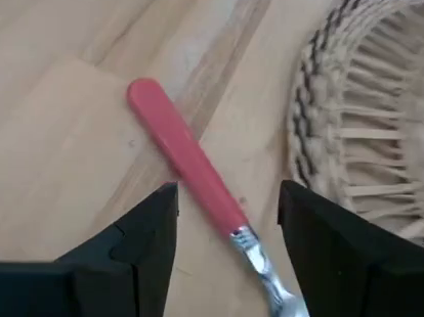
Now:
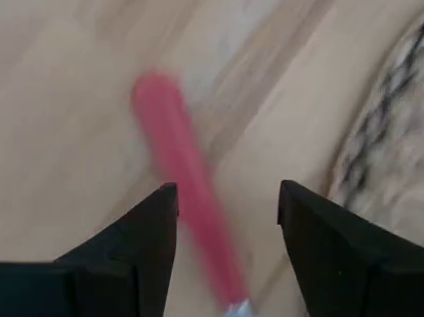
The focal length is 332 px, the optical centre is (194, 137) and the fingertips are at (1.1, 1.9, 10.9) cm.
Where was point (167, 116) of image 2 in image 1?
[157, 104]
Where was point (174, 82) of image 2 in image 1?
[158, 84]
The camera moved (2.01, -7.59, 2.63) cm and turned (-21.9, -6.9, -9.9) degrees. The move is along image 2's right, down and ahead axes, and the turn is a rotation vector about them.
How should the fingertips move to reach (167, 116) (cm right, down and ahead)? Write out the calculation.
Match in image 1: (157, 104)
Lens distortion: small
Corrected for the turn = (157, 104) rotated by (21.9, 6.9, 9.9) degrees = (214, -39)
Shift in y = -39 - 116 = -155 px
Pixels from centre = -39 - 137 = -176 px
Depth = (focal length × move down - pixels from centre × move ahead) / shift = (332 × (-7.59) - (-176) × 2.63) / (-155) = (-2519.88 - (-462.88)) / (-155) = -2057 / (-155) = 13.3 cm
Right of the camera = (x - centre x) × depth / focal length = (167 - 194) × 13.3 / 332 = -1.1 cm
Down from the camera = (y - centre y) × depth / focal length = (116 - 137) × 13.3 / 332 = -0.8 cm
Offset = (right, down, depth) - fingertips = (-1.1, -0.8, 13.3) - (1.1, 1.9, 10.9) = (-2.2, -2.7, 2.4) cm
Between the fingers? no
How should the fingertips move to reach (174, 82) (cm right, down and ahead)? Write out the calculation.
Match in image 1: (158, 84)
Lens distortion: small
Corrected for the turn = (158, 84) rotated by (21.9, 6.9, 9.9) degrees = (219, -64)
Shift in y = -64 - 82 = -146 px
Pixels from centre = -64 - 137 = -201 px
Depth = (focal length × move down - pixels from centre × move ahead) / shift = (332 × (-7.59) - (-201) × 2.63) / (-146) = (-2519.88 - (-528.63)) / (-146) = -1991.25 / (-146) = 13.6 cm
Right of the camera = (x - centre x) × depth / focal length = (174 - 194) × 13.6 / 332 = -0.8 cm
Down from the camera = (y - centre y) × depth / focal length = (82 - 137) × 13.6 / 332 = -2.3 cm
Offset = (right, down, depth) - fingertips = (-0.8, -2.3, 13.6) - (1.1, 1.9, 10.9) = (-1.9, -4.2, 2.7) cm
Between the fingers? no
